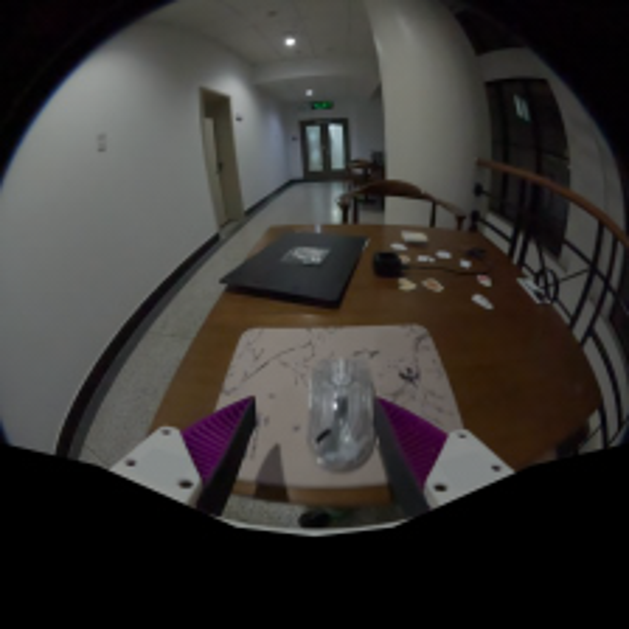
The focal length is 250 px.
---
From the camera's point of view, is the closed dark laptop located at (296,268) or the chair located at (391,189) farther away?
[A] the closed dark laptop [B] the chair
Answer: [B]
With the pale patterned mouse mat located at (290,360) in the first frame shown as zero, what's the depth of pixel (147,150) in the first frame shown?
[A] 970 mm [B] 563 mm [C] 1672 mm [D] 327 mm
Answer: [A]
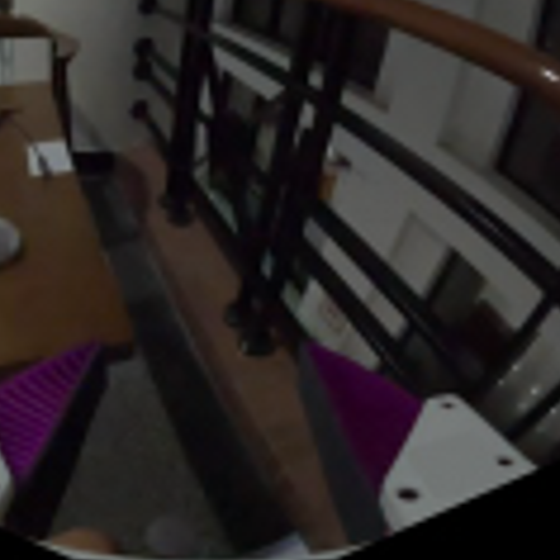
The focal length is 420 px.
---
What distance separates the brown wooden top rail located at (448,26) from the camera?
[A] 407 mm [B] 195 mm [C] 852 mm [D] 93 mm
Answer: [A]
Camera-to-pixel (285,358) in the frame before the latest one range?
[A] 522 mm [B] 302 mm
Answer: [B]
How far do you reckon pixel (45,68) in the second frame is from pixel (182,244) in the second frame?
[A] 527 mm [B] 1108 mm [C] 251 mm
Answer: [B]
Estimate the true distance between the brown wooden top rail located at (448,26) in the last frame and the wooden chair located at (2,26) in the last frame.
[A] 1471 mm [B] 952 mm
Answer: [A]
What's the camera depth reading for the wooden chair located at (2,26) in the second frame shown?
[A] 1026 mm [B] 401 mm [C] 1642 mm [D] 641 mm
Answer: [A]
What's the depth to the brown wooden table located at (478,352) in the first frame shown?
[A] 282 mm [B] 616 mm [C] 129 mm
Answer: [A]
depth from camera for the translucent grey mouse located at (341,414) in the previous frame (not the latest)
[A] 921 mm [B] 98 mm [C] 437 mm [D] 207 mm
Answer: [D]
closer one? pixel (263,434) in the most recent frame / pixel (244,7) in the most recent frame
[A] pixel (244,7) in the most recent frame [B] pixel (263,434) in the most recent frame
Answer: [B]
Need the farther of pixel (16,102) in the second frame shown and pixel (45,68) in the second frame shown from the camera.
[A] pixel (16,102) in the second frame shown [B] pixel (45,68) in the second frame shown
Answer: [B]
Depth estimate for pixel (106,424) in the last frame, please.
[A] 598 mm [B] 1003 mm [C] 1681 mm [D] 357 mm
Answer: [B]
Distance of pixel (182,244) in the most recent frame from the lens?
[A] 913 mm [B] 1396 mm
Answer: [B]
